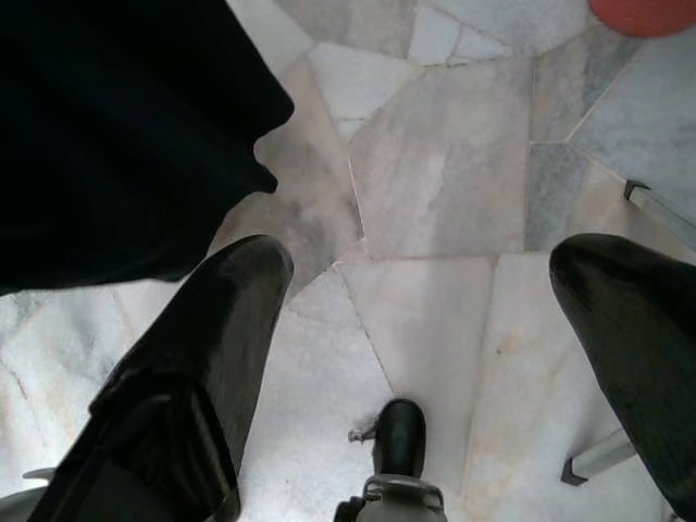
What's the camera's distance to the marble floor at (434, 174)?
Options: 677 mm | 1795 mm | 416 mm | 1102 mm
677 mm
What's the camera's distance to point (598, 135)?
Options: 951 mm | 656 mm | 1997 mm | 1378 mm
656 mm
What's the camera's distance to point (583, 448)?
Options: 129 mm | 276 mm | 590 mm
590 mm
